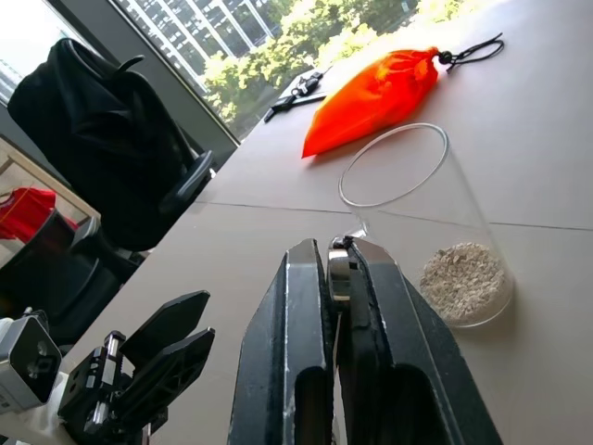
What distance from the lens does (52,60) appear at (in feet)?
2.73

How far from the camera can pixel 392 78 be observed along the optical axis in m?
0.43

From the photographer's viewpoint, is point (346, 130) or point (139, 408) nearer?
point (139, 408)

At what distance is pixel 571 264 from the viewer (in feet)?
0.71

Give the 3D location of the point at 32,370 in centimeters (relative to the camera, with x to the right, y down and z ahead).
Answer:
(-15.0, 8.2, 21.5)

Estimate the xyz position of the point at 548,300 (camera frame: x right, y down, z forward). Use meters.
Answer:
(0.148, 0.041, 0.212)

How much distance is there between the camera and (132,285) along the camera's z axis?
0.64 metres

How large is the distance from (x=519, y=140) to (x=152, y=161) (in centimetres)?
81.0

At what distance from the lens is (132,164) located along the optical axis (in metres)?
0.90

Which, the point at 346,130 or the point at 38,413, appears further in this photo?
the point at 346,130

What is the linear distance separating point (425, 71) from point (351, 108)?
95 millimetres

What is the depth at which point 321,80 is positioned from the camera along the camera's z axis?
2.408ft

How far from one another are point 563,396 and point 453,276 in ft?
0.26

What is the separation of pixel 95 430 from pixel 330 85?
63.0 centimetres

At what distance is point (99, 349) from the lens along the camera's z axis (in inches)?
9.51

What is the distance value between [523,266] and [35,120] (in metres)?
1.01

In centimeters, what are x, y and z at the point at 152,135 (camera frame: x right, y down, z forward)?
(-33.9, -22.8, 90.1)

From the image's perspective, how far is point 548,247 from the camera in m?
0.23

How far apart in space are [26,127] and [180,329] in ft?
2.84

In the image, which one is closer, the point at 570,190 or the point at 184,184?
the point at 570,190

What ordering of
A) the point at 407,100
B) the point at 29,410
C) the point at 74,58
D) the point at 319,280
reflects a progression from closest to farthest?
the point at 319,280 → the point at 29,410 → the point at 407,100 → the point at 74,58

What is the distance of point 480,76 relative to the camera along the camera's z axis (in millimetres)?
406

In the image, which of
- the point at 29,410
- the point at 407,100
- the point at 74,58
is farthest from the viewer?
the point at 74,58
